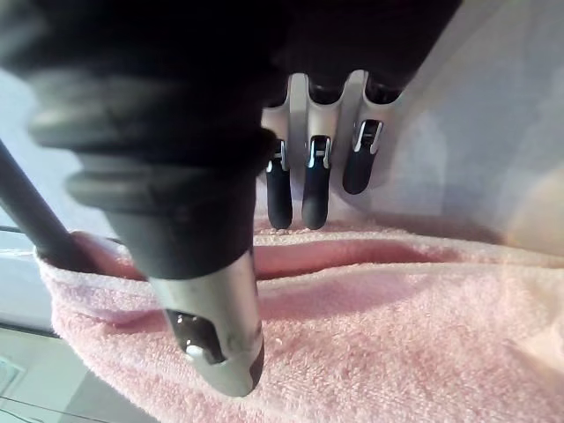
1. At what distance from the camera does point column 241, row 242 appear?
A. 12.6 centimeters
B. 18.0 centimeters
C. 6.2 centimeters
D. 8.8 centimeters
C
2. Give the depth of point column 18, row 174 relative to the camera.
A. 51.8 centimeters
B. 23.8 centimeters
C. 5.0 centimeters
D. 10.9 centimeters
D
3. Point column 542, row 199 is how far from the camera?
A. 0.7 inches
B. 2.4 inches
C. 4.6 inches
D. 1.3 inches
C
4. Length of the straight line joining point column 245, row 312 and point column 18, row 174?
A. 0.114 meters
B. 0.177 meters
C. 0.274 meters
A
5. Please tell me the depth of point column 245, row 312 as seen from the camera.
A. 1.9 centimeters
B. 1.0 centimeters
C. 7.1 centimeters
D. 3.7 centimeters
C
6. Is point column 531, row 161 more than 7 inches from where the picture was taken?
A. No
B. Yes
A
